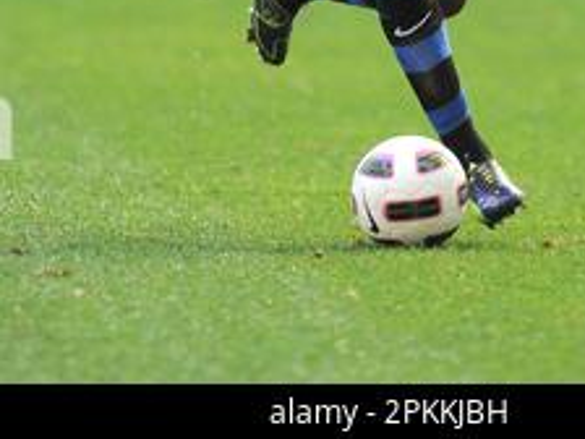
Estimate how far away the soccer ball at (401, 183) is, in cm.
1342.2
